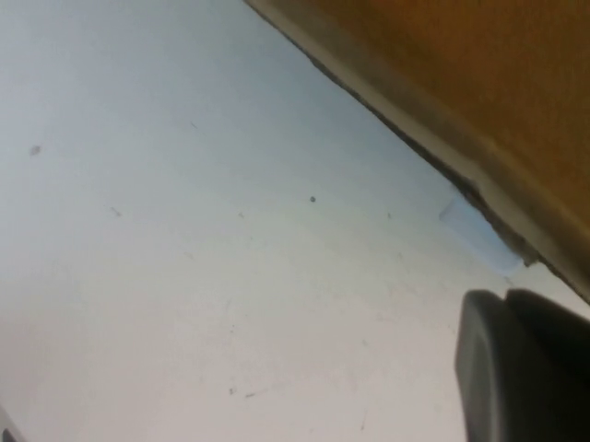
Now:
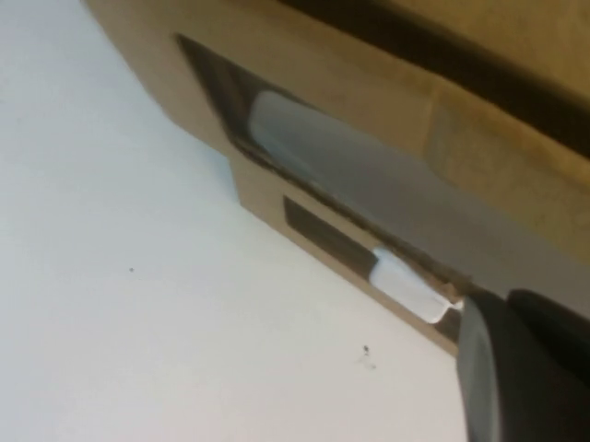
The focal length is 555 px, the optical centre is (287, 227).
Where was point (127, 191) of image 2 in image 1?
out of view
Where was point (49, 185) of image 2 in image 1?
out of view
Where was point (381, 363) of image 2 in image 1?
out of view
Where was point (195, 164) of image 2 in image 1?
out of view
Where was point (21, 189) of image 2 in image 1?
out of view
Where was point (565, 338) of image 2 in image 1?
on the gripper
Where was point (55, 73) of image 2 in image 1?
out of view
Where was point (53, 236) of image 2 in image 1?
out of view
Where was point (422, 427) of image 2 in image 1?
out of view
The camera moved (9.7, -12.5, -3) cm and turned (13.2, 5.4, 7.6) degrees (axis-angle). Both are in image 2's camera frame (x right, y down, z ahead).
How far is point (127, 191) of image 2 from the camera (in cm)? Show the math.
In image 1: out of view, so can't triangulate
Estimated depth ≈ 45.5 cm
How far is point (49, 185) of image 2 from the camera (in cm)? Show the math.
In image 1: out of view, so can't triangulate
Estimated depth ≈ 46.7 cm
